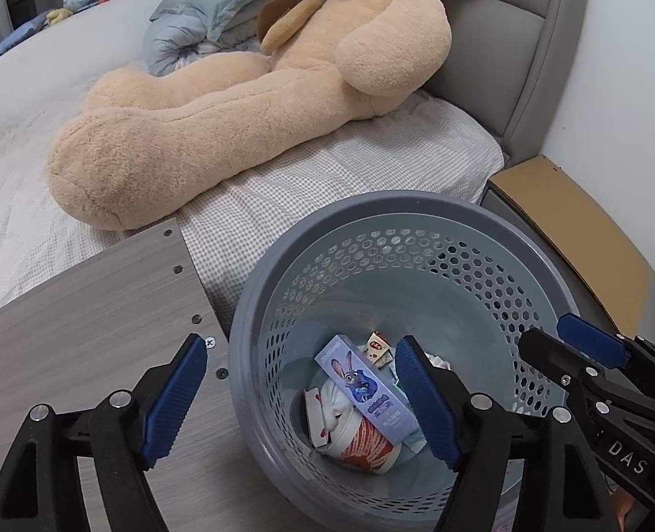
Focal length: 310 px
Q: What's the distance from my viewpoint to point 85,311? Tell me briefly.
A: I'd estimate 19.6 cm.
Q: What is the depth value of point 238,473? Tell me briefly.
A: Close to 14.5 cm.
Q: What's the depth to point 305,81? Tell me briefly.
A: It's about 46.1 cm away.
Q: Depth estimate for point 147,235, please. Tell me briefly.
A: 24.9 cm or so.
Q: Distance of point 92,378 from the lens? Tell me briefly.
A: Estimated at 16.5 cm.
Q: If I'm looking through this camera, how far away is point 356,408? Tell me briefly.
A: 34.2 cm from the camera.
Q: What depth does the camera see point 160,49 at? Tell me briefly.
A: It's about 67.8 cm away.
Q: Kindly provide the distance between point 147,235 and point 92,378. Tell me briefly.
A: 14.1 cm
